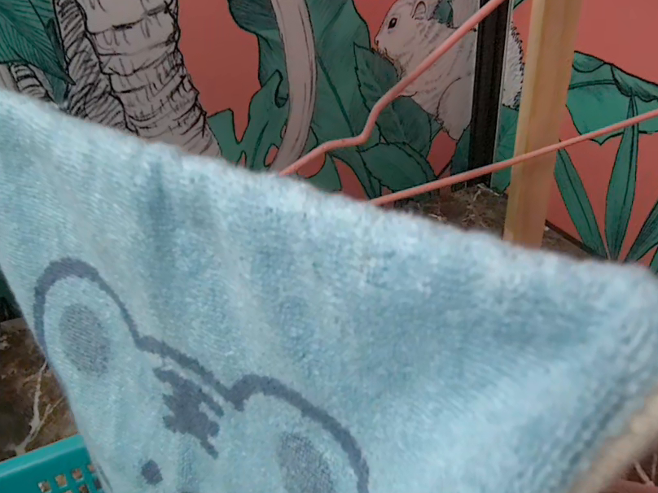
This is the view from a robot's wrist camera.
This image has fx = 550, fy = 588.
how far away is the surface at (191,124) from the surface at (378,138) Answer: 27.2 cm
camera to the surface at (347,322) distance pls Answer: 9.1 cm
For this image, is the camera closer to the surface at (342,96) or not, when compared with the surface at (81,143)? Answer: No
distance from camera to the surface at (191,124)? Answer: 71.2 cm
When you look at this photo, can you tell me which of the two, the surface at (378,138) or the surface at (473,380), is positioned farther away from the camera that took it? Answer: The surface at (378,138)
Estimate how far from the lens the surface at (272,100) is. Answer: 74.2 cm
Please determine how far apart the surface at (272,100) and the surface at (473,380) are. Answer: 69.9 cm
